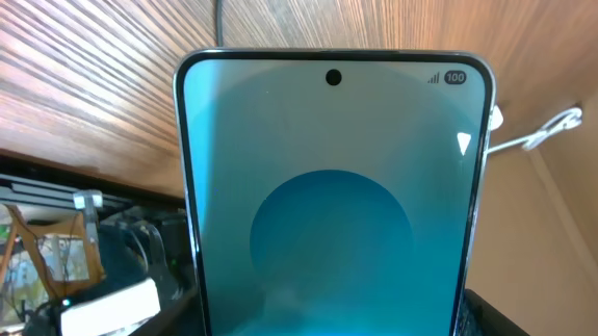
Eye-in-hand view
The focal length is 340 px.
**From the jaws, how far left or right is the phone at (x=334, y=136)? (in cm)**
right by 0.1 cm

**Work out how far the phone is from the camera's viewpoint. (in cm)**
7.5 cm

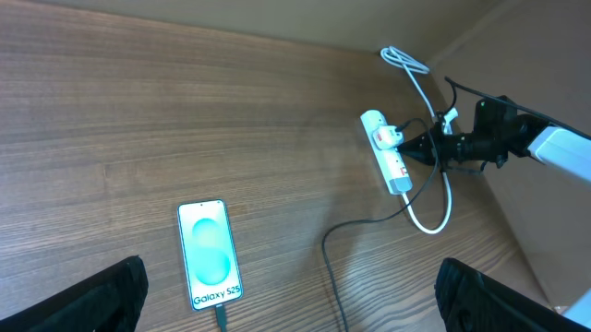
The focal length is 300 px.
**From the jaws, how far left or right is the phone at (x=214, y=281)? (in cm)**
left by 11.2 cm

**Work out how far the phone is from the camera's viewpoint. (in cm)**
41.0 cm

